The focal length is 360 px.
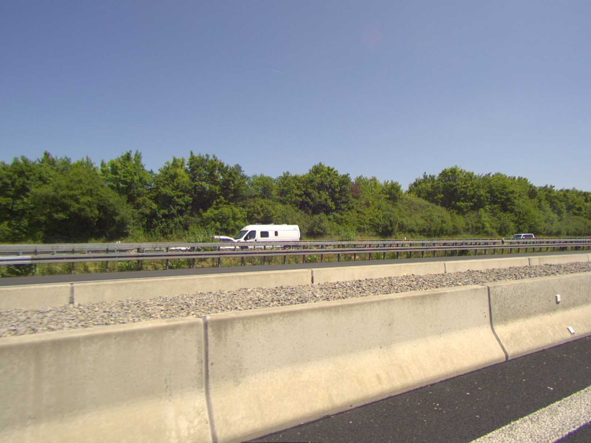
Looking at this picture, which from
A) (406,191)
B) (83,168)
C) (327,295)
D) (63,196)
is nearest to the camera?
(327,295)

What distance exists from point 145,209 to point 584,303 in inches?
1865

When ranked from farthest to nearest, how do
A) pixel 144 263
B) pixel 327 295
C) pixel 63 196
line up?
pixel 63 196 > pixel 144 263 > pixel 327 295

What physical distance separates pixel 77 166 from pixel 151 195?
9332mm

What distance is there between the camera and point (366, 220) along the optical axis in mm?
59397

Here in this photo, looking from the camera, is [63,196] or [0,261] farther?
[63,196]

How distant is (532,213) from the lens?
255 ft

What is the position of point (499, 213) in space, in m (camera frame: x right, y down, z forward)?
(40.33, -1.58, 73.39)

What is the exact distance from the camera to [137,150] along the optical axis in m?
50.4

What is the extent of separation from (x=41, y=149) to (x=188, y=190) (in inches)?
755

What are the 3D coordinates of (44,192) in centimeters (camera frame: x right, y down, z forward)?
(-2906, -326, 4125)

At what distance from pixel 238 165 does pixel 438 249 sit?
109ft

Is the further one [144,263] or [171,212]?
[171,212]

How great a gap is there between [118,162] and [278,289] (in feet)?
164

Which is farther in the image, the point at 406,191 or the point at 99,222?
the point at 406,191

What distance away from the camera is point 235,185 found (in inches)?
2119

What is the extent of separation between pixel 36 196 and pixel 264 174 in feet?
105

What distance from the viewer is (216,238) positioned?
68.2ft

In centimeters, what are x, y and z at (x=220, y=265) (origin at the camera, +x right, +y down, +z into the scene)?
(-362, 203, 1744)

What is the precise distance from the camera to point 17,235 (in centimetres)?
4129

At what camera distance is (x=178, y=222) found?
156ft

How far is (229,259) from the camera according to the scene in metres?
20.4

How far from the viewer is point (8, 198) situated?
4079 cm
